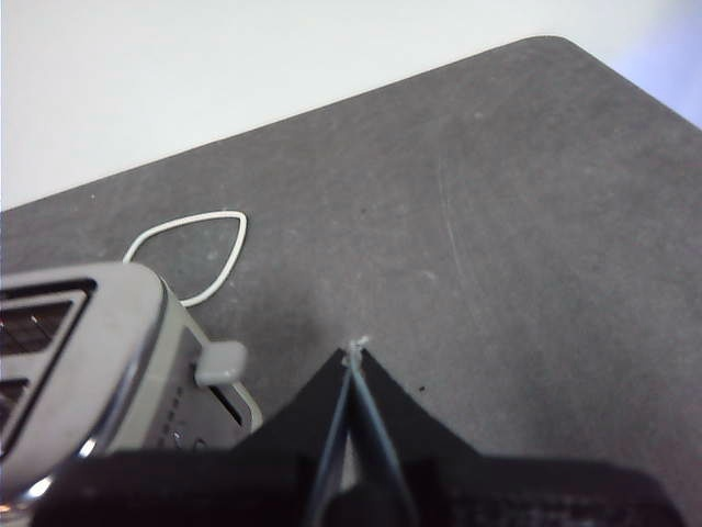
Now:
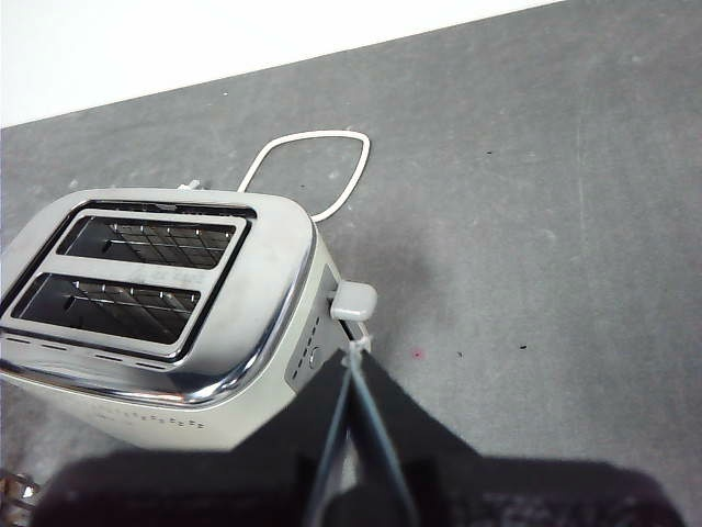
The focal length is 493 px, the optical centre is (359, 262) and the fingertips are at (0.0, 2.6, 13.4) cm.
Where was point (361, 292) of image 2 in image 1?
[230, 352]
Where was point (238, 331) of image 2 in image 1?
[71, 413]
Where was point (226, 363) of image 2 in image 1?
[56, 454]
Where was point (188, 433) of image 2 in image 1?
out of view
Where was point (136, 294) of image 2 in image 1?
out of view
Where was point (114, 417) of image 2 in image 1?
out of view
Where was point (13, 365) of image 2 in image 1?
out of view
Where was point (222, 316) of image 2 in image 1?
[52, 401]
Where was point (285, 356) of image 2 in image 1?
[137, 436]
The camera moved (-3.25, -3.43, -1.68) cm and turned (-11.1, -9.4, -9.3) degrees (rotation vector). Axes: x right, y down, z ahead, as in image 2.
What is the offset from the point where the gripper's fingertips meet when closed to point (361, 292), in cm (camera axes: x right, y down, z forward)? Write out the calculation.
Match in image 1: (230, 352)
Lens distortion: small
With the camera's turn undone = (230, 352) rotated by (11.1, 9.4, 9.3) degrees = (310, 240)
Disparity in y = 240 - 292 = -52 px
Pixels from centre = 240 - 262 = -22 px
Depth = (focal length * move down - pixels from centre * move ahead) / disparity = (493 * (-3.43) - (-22) * (-1.68)) / (-52) = (-1690.99 - 36.96) / (-52) = -1727.95 / (-52) = 33.2 cm
Right of the camera = (x - centre x) * depth / focal length = (361 - 359) * 33.2 / 493 = 0.1 cm
Down from the camera = (y - centre y) * depth / focal length = (292 - 262) * 33.2 / 493 = 2.0 cm
From the fingertips = (right, down, depth) - fingertips = (0.1, 2.0, 33.2) - (0.0, 2.6, 13.4) = (0.1, -0.6, 19.8) cm
Would closing now pinch that exact spot? no
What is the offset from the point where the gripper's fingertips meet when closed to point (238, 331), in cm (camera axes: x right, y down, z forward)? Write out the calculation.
Match in image 1: (71, 413)
Lens distortion: small
With the camera's turn undone = (71, 413) rotated by (11.1, 9.4, 9.3) degrees = (166, 269)
Disparity in x = 166 - 238 = -72 px
Pixels from centre = 166 - 359 = -193 px
Depth = (focal length * move right - pixels from centre * move ahead) / disparity = (493 * (-3.25) - (-193) * (-1.68)) / (-72) = (-1602.25 - 324.24) / (-72) = -1926.49 / (-72) = 26.8 cm
Right of the camera = (x - centre x) * depth / focal length = (238 - 359) * 26.8 / 493 = -6.6 cm
Down from the camera = (y - centre y) * depth / focal length = (331 - 262) * 26.8 / 493 = 3.8 cm
From the fingertips = (right, down, depth) - fingertips = (-6.6, 3.8, 26.8) - (0.0, 2.6, 13.4) = (-6.6, 1.2, 13.4) cm
Would closing now pinch that exact spot? no
